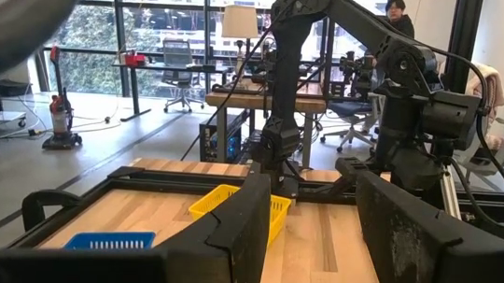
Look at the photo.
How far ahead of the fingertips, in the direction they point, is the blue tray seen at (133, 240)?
253 mm.

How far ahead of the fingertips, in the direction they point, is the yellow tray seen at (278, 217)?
341 mm.

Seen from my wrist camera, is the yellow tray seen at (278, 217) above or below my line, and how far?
259 mm down.

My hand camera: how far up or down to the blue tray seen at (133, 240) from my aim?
237 mm down.

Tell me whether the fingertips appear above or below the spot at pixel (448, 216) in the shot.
Above.

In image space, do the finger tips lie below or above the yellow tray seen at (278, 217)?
Above.

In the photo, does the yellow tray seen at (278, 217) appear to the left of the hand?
Yes.

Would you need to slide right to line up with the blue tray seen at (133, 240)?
No.

